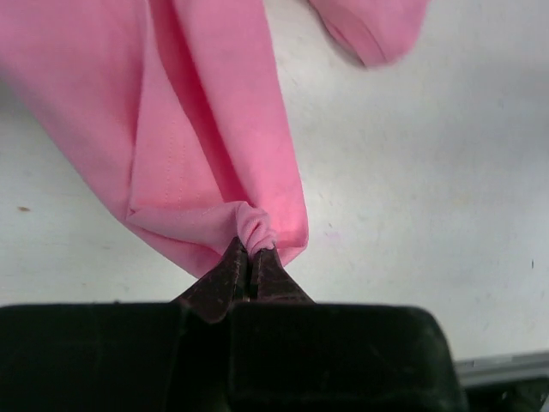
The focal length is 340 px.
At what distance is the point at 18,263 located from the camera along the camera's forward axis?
27.5cm

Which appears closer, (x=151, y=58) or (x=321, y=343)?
(x=321, y=343)

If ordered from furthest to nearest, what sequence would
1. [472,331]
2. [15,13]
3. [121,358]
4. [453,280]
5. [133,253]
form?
1. [472,331]
2. [453,280]
3. [133,253]
4. [15,13]
5. [121,358]

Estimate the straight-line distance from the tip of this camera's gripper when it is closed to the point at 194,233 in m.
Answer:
0.029

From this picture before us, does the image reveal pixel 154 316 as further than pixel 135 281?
No

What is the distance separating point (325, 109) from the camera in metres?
0.300

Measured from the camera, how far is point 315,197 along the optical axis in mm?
326

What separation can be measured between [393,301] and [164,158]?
1.086 ft

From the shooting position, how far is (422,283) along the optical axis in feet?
1.319

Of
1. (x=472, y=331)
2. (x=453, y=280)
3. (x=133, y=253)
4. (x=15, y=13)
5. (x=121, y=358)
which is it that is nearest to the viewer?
(x=121, y=358)

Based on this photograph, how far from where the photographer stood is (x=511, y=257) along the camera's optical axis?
429mm

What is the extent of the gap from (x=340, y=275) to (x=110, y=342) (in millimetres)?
351

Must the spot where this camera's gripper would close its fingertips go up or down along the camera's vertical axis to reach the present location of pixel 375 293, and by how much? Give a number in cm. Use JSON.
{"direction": "down", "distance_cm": 8.0}

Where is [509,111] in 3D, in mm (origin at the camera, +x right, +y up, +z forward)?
(255, 104, 352)

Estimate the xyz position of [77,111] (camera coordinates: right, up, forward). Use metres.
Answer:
(-0.103, 0.053, 0.180)

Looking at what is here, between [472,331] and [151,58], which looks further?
[472,331]

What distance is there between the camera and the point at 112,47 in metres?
0.187

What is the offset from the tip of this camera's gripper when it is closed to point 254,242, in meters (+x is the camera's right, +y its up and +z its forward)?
(0.000, 0.004, -0.020)

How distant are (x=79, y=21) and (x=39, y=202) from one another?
14.9 cm

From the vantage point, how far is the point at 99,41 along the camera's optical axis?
18.5cm

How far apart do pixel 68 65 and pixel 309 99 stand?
0.184 meters

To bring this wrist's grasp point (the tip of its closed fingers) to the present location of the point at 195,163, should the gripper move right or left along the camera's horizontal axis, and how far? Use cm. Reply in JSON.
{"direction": "left", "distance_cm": 3.4}

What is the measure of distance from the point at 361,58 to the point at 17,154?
0.284 meters

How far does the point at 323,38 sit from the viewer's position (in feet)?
0.916

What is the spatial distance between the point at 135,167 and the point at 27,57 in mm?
84

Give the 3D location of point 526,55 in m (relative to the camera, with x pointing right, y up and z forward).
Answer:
(0.259, 0.155, 0.335)

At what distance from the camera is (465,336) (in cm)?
45.7
